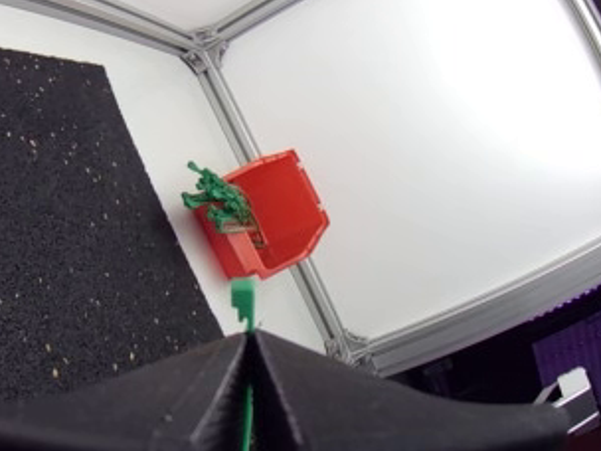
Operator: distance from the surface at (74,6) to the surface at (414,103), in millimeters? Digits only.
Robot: 601
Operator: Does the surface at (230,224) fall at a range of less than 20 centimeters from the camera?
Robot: No.
